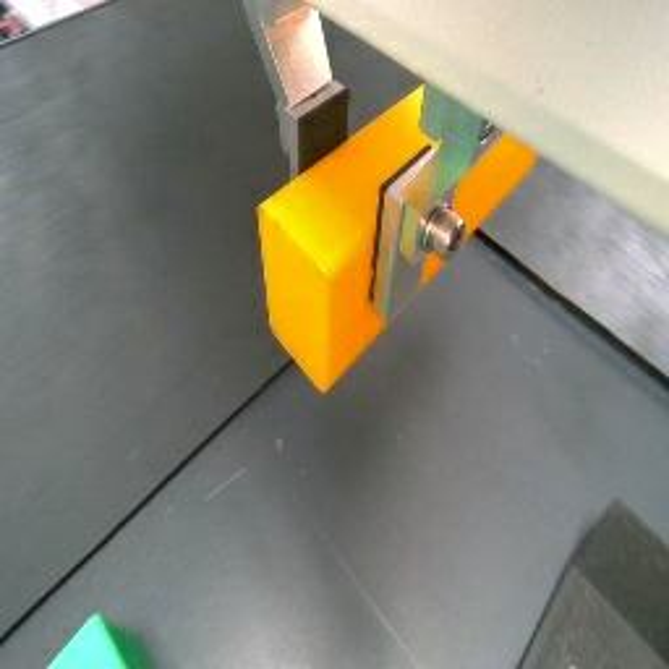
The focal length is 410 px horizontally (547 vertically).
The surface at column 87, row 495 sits 24.9 centimetres from the camera.
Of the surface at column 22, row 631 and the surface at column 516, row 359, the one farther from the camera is the surface at column 516, row 359.
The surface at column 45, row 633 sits 23.7 centimetres from the camera.
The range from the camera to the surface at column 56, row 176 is 23.4 centimetres.
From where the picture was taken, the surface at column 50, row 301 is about 23.5 centimetres away.
